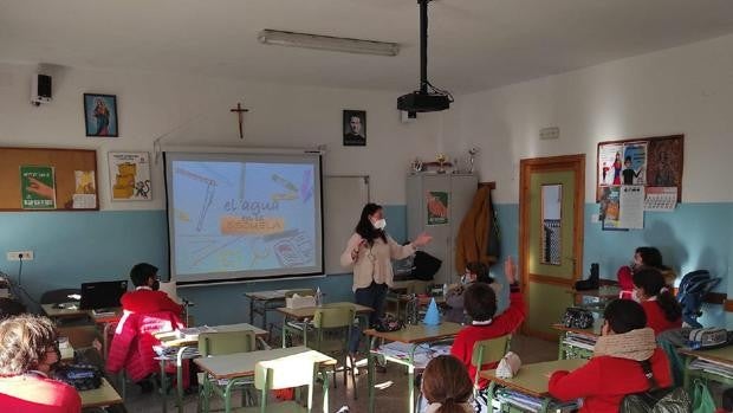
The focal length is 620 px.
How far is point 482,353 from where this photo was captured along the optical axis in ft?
11.1

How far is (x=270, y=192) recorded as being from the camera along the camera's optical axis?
7094mm

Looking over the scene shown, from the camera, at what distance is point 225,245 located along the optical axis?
22.5 ft

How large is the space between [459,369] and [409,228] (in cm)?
591

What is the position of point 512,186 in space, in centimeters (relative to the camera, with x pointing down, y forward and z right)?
(-24, 739, 174)

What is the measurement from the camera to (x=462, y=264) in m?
7.61

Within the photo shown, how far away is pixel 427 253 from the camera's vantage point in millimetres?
7668

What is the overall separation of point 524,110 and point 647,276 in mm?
3572

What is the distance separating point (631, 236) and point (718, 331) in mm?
2233

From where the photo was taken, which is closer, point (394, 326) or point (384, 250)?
point (394, 326)

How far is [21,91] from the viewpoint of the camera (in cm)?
593

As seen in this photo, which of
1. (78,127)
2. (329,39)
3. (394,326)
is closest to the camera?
(394,326)

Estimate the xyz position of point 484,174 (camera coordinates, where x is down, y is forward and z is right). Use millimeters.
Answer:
(-403, 7832, 1486)

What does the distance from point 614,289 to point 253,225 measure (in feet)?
12.6

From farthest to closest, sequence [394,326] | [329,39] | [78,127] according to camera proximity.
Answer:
[78,127] → [329,39] → [394,326]

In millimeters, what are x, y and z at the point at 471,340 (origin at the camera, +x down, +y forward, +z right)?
(746, 3461, 584)

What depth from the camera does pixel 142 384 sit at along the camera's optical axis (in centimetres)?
513

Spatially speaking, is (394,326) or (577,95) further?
(577,95)

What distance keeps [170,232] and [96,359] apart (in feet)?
8.37

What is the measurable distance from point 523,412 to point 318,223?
15.1 ft

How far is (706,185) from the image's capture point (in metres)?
5.28

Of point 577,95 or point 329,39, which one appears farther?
point 577,95

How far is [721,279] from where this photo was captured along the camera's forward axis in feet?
16.9
